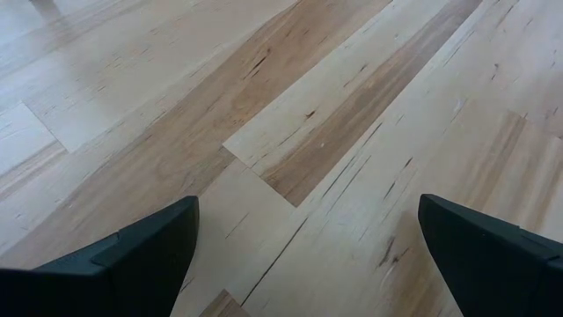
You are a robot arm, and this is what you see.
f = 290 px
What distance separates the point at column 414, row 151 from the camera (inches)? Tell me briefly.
Roughly 5.2in.
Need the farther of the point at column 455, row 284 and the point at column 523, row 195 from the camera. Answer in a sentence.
That would be the point at column 523, row 195.
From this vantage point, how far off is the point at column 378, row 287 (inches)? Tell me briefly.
Estimated at 4.1in.
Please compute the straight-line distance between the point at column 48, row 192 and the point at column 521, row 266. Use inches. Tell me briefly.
Roughly 6.3in.
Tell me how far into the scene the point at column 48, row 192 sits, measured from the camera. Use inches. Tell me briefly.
Roughly 4.6in from the viewpoint.
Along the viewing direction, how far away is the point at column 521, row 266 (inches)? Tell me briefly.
Estimated at 2.6in.
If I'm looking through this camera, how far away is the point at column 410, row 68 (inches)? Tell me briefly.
About 6.2in.
